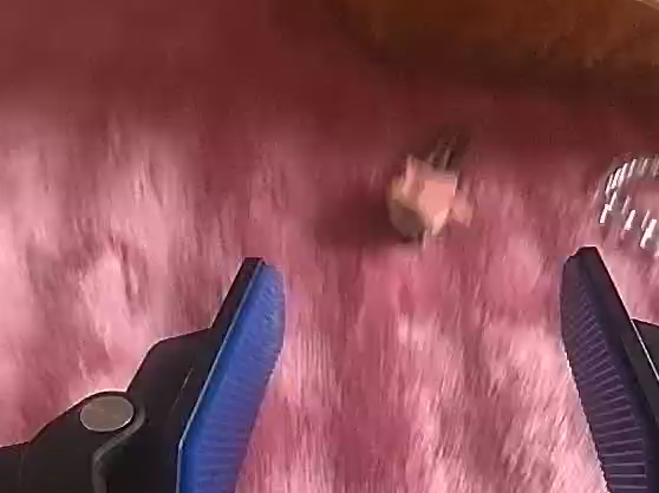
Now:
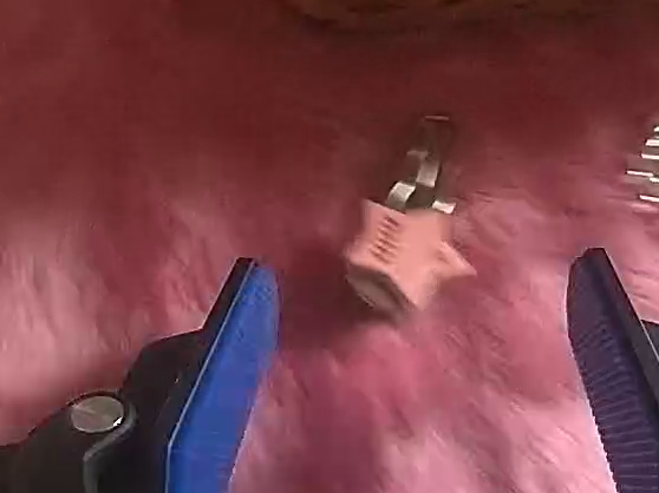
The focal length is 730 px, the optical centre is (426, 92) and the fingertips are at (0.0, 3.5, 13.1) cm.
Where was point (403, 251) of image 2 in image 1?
[426, 200]
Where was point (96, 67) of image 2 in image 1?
[208, 41]
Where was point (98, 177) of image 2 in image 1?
[207, 112]
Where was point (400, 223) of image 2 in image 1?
[425, 184]
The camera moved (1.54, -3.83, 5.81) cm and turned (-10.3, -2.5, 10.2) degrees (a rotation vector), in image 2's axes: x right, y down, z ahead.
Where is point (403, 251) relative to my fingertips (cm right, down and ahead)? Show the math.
Match in image 1: (426, 200)
Lens distortion: small
Without the rotation = (426, 200) rotated by (10.3, 2.5, -10.2) degrees = (465, 64)
Shift in y = 64 − 251 = -187 px
Pixels from centre = 64 − 92 = -28 px
Depth = (focal length × move down − pixels from centre × move ahead) / shift = (730 × (-3.83) − (-28) × 5.81) / (-187) = (-2795.9 − (-162.68)) / (-187) = -2633.22 / (-187) = 14.1 cm
Right of the camera = (x − centre x) × depth / focal length = (403 − 426) × 14.1 / 730 = -0.4 cm
Down from the camera = (y − centre y) × depth / focal length = (251 − 92) × 14.1 / 730 = 3.1 cm
From the fingertips = (right, down, depth) − fingertips = (-0.4, 3.1, 14.1) − (0.0, 3.5, 13.1) = (-0.4, -0.4, 1.0) cm
Between the fingers? maybe
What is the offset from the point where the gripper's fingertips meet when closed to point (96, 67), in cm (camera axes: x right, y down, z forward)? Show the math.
Match in image 1: (208, 41)
Lens distortion: too large to triangulate
Depth ≈ 16.6 cm
Right of the camera ≈ -8.1 cm
Down from the camera ≈ -0.6 cm
From the fingertips = (right, down, depth) − fingertips = (-8.1, -0.6, 16.6) − (0.0, 3.5, 13.1) = (-8.1, -4.1, 3.5) cm
Between the fingers? no
